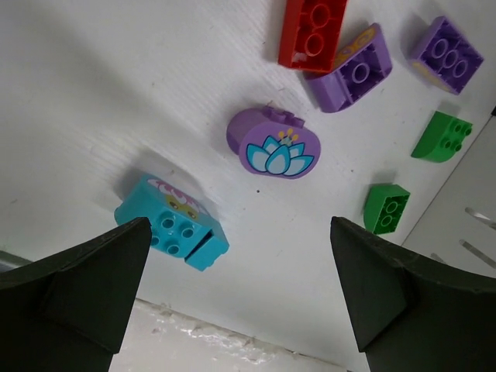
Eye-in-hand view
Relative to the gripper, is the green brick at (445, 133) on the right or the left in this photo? right
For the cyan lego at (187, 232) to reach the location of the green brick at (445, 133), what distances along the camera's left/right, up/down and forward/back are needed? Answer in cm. 21.9 to the right, then 8.0 up, then 6.6 forward
